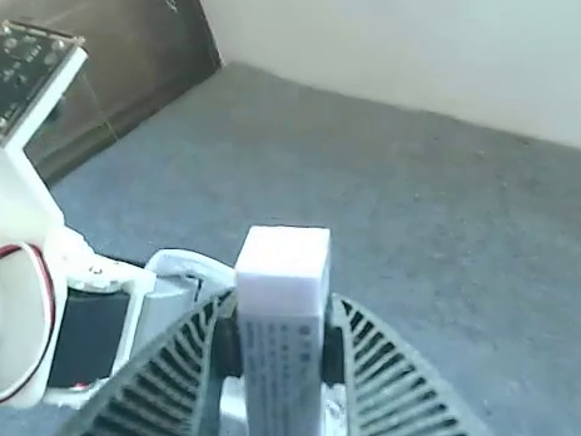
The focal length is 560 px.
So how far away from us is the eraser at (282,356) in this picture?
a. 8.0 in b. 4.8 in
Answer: b
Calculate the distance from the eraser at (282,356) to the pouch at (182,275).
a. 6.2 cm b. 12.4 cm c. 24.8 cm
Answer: b
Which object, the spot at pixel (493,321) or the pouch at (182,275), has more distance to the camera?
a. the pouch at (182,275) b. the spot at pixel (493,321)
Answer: b
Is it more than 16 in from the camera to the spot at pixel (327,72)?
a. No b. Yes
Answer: b
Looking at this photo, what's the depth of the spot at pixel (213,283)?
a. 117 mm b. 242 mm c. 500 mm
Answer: b
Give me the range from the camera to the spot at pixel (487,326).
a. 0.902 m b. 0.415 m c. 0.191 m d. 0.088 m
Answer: b
